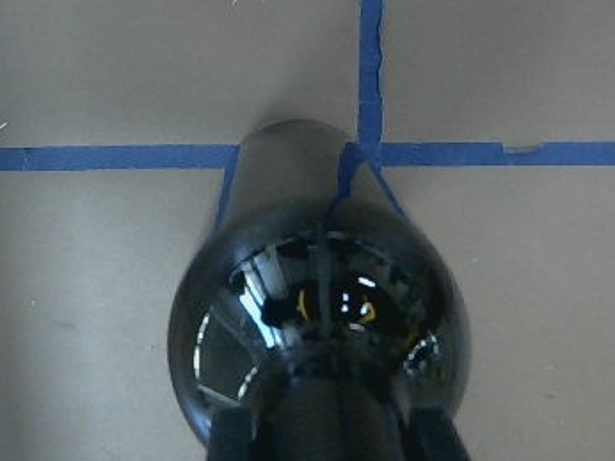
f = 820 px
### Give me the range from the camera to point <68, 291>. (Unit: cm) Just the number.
35.1

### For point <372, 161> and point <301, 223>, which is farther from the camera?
point <372, 161>

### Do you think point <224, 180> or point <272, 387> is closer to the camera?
point <272, 387>

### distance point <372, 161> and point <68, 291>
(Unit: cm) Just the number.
14.0

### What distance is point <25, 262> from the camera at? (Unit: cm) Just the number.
34.7

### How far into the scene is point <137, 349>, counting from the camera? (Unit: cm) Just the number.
35.9

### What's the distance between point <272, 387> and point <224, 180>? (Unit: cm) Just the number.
16.8

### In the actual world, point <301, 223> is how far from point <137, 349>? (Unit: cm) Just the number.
19.3

